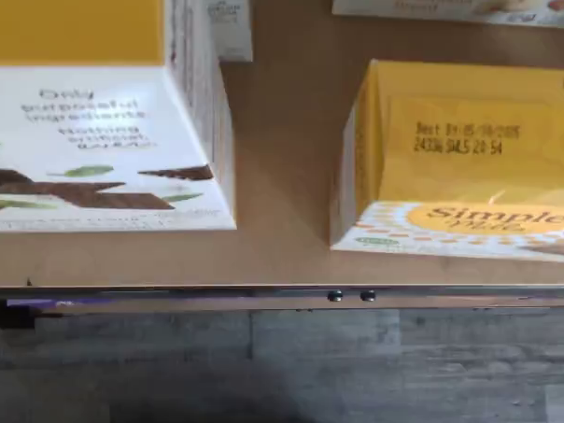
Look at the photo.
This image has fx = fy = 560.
Where along the depth axis is the surface at x=453, y=346, counting from the camera, in millimeters? Answer in a sentence.
The depth is 989 mm.
I need to know if the surface at x=483, y=401 is closer than 410 mm to the camera. Yes or no?
no
Can you tell me whether the surface at x=390, y=200 or the surface at x=161, y=373 is closer to the camera? Answer in a sentence.
The surface at x=390, y=200 is the nearer one.
When you look at this photo, can you tell me which of the two, the surface at x=554, y=231 or the surface at x=204, y=255, is positioned farther away from the camera that took it? Tell me briefly.
Looks like the surface at x=204, y=255.
Give me the range from the camera to the surface at x=473, y=207. Use millimeters. Tell me briefly.
About 166 mm from the camera.
What's the 3D distance the surface at x=554, y=231 to the surface at x=473, y=207, in millimeters? Tell me briefly.
Estimated: 50 mm.
Estimate the true distance between the surface at x=161, y=373 and the surface at x=204, y=255. Use millimeters. Answer in a sentence.
They're about 754 mm apart.
